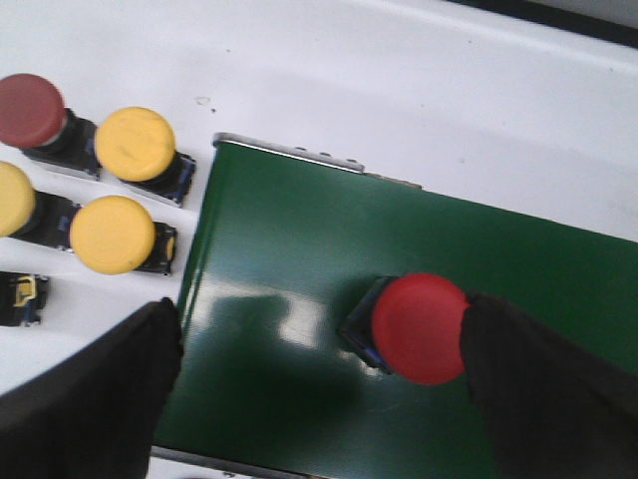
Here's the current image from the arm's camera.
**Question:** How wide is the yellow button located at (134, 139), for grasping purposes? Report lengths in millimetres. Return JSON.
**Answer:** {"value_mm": 38}

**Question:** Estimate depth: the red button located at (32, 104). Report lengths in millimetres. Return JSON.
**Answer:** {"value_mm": 240}

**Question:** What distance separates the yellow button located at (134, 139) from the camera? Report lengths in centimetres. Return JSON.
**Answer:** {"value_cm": 24.2}

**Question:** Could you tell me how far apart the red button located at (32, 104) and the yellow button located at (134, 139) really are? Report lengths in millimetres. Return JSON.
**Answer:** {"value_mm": 51}

